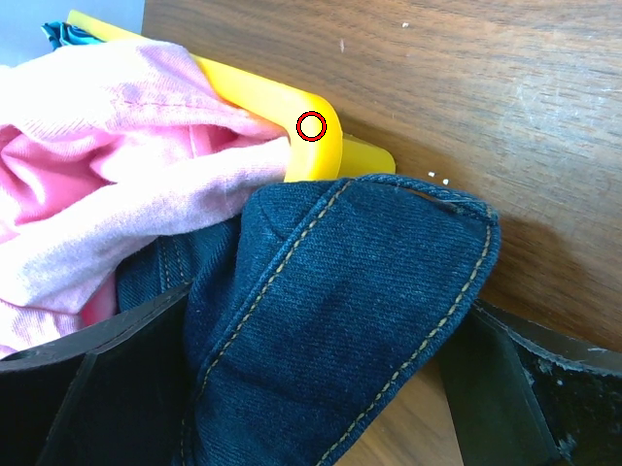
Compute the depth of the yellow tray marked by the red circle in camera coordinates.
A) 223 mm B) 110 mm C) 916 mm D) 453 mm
B
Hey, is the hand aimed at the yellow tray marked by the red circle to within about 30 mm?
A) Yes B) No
B
